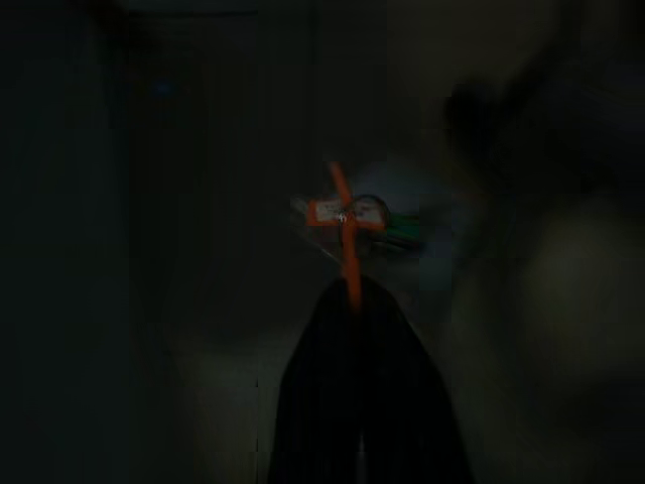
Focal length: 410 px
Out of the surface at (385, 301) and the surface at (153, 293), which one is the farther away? I'd go with the surface at (153, 293).
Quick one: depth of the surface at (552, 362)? I'd say 81.2cm.
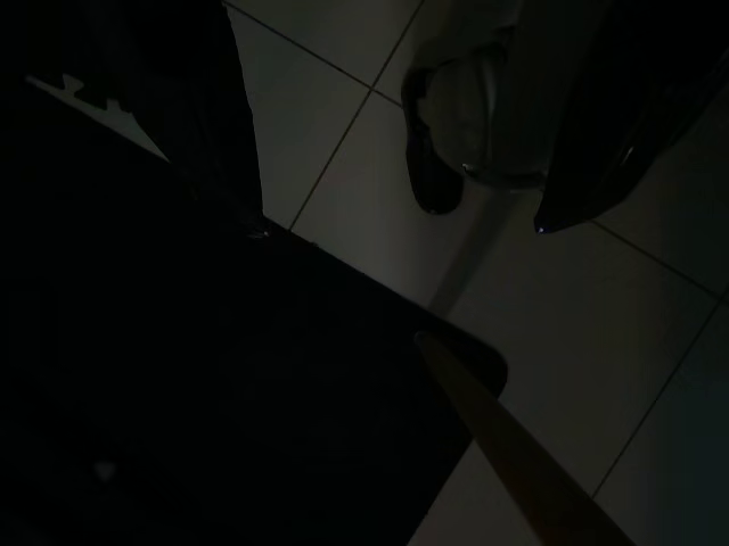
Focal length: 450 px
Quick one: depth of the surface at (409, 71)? I'd say 60.8cm.
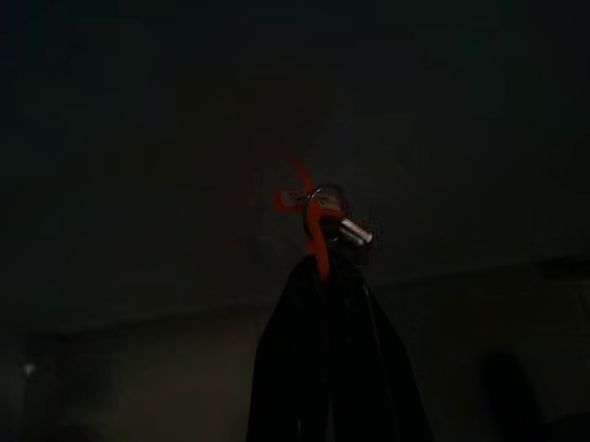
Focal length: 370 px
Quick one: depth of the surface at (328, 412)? I'd say 6.7cm.
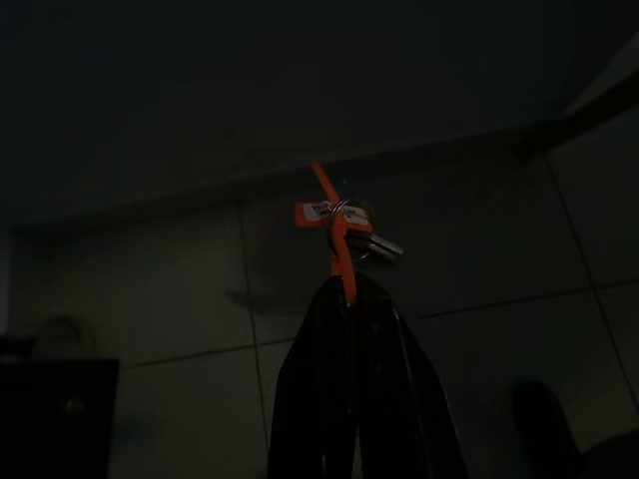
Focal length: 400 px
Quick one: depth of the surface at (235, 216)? I'd say 74.6cm.
